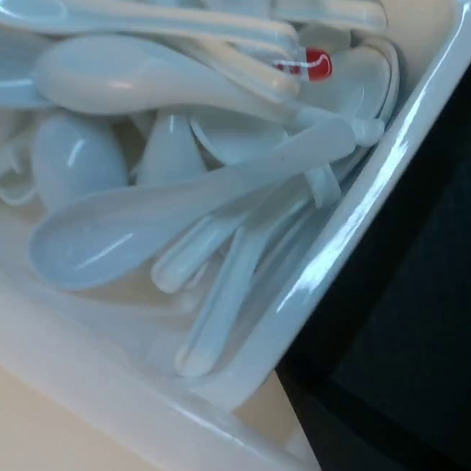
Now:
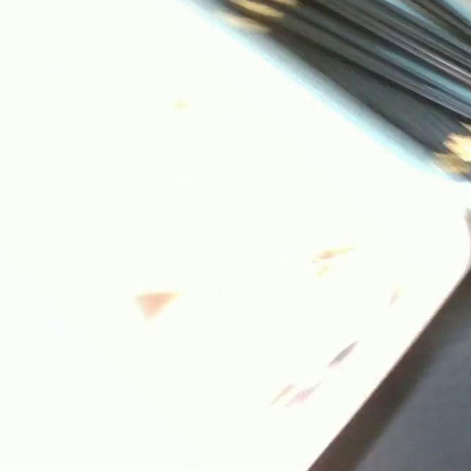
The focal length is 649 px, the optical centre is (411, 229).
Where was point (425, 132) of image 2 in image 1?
out of view
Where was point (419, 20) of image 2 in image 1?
out of view
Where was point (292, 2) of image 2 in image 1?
out of view
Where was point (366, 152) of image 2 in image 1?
out of view
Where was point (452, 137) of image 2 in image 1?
out of view
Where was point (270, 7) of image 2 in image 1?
out of view
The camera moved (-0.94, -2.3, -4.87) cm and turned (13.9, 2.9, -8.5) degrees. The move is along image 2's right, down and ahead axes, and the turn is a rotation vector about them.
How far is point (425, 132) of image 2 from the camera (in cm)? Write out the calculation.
In image 1: out of view, so can't triangulate
Depth ≈ 45.1 cm
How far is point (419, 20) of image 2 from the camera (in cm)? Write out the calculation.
In image 1: out of view, so can't triangulate
Depth ≈ 48.5 cm
